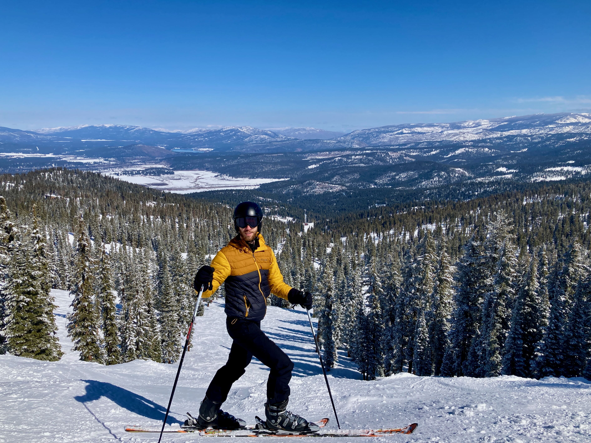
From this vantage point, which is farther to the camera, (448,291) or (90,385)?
(448,291)

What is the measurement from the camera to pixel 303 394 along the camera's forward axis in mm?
9585

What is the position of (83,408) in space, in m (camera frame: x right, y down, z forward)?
(-4.25, 3.76, 6.85)

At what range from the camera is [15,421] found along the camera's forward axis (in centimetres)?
584

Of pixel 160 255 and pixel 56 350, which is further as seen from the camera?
pixel 160 255

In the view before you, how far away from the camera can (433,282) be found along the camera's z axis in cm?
2825

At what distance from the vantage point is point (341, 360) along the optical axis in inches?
1759

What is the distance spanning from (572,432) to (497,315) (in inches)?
756

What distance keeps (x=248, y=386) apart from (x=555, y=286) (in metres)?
37.6

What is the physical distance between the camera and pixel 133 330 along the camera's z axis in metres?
28.8

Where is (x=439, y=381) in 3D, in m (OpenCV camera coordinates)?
(4.31, 4.80, 10.34)

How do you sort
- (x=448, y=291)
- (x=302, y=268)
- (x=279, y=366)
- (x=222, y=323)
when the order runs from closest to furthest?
(x=279, y=366) < (x=448, y=291) < (x=222, y=323) < (x=302, y=268)

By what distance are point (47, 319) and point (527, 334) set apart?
3359 cm

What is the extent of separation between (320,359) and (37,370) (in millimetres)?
8744

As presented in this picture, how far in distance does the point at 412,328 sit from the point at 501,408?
23.7 meters

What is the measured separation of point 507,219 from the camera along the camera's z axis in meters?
22.8

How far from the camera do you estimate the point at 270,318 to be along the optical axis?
56.2m

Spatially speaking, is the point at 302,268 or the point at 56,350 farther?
the point at 302,268

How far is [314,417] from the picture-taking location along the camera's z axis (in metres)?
7.74

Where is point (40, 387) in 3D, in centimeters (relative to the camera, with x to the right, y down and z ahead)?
(-570, 372, 764)

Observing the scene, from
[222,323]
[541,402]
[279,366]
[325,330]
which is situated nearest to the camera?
[279,366]

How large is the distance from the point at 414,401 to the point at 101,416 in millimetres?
6772

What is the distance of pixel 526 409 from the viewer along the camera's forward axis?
20.9ft
